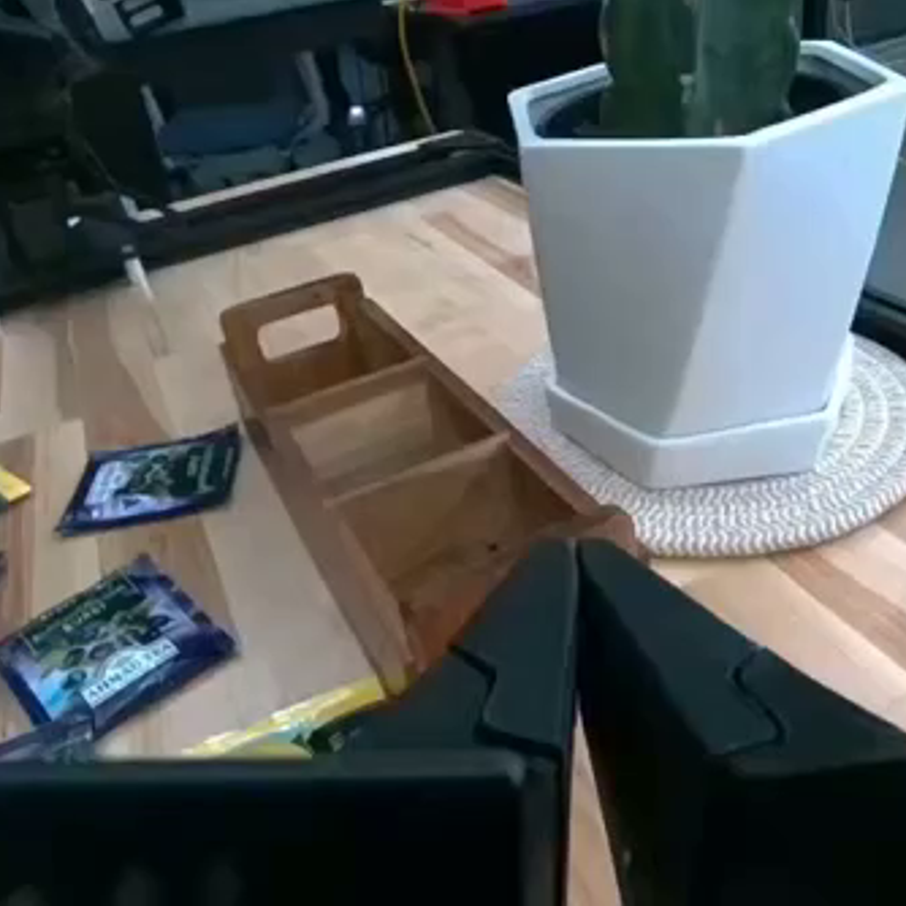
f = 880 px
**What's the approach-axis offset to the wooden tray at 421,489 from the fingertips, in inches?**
About 7.2 inches.

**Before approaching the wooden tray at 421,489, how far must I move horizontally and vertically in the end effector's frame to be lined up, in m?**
Go 0.040 metres left and 0.073 metres down.

